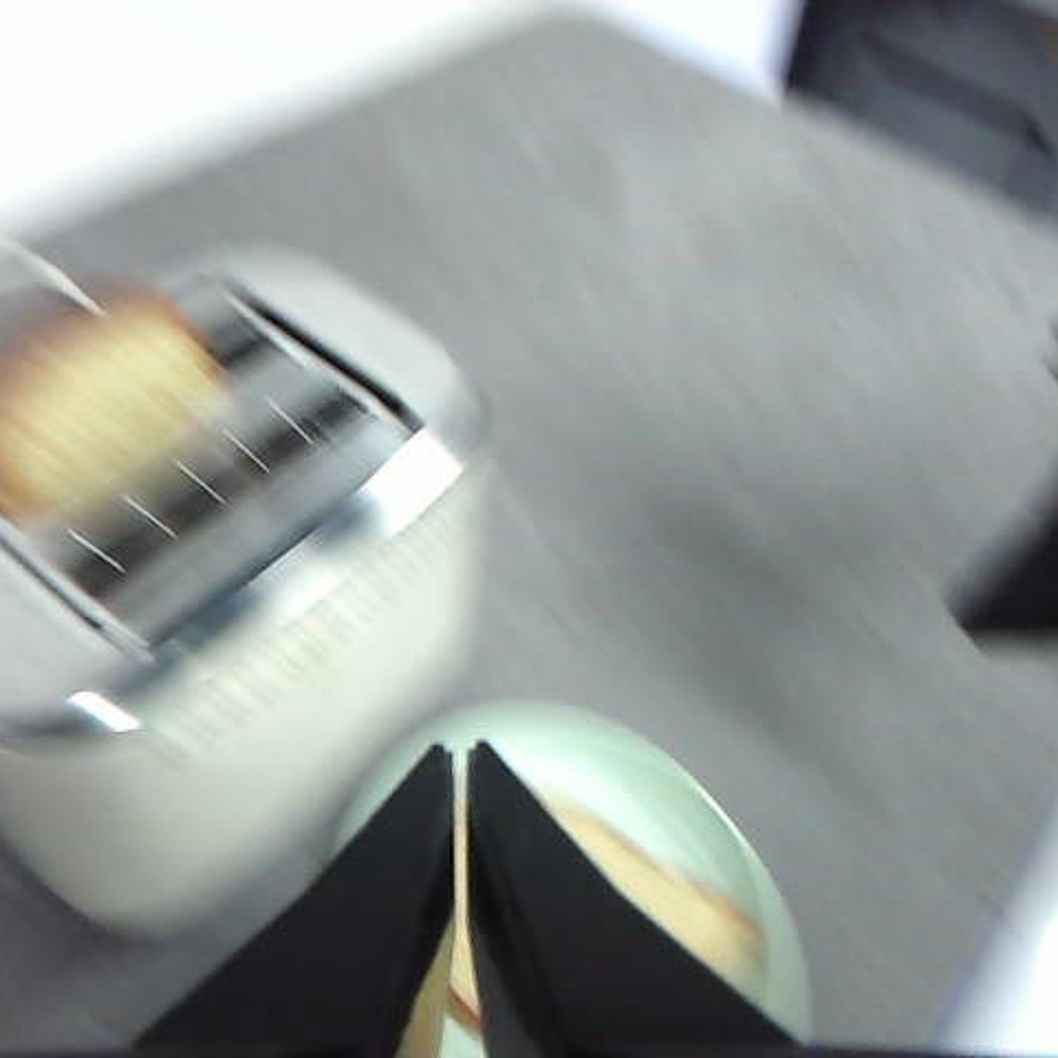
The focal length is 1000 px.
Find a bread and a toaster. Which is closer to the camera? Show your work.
Bread: pixel (89, 397), depth ≈ 38.8 cm
Toaster: pixel (159, 684), depth ≈ 34.0 cm
Depths: 34.0 < 38.8
Closer: toaster
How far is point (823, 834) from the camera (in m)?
0.514
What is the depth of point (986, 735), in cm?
56.3
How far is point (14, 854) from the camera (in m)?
0.475
